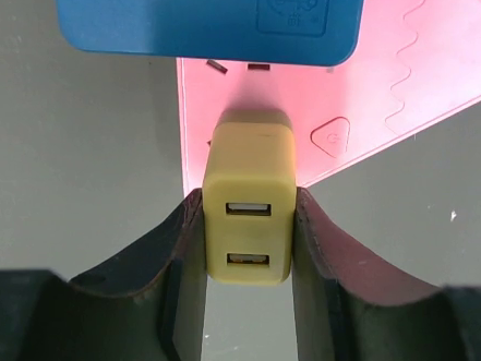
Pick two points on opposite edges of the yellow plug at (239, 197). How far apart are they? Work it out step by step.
Physical span ≈ 2.6 cm
Edges: (203, 197), (296, 197)
Apparent span = 296 - 203 = 93 px
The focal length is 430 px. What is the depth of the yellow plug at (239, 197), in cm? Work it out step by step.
Distance from the camera = focal length × physical span / apparent span = 430 × 2.6 / 93 = 12.0 cm
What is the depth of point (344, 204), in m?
0.211
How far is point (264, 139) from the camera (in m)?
0.132
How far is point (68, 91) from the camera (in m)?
0.170
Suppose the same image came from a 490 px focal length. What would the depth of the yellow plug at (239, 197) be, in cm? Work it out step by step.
Distance from the camera = focal length × physical span / apparent span = 490 × 2.6 / 93 = 13.7 cm
